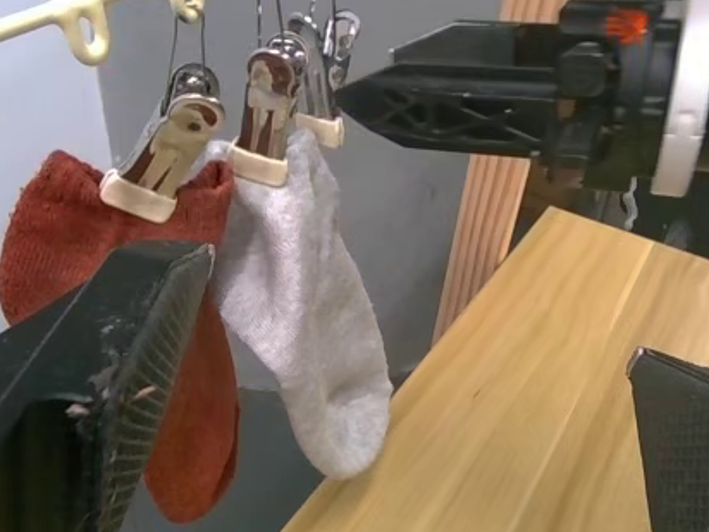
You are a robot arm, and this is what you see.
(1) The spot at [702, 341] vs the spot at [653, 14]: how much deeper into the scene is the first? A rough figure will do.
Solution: Just about 230 mm.
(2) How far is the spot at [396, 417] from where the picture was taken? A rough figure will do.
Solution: Around 395 mm.
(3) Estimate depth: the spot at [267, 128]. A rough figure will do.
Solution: That's 206 mm.
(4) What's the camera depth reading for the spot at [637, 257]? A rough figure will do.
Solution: That's 477 mm.
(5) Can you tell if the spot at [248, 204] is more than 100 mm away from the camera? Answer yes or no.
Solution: yes
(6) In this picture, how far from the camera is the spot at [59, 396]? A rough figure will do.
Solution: It's roughly 63 mm from the lens.
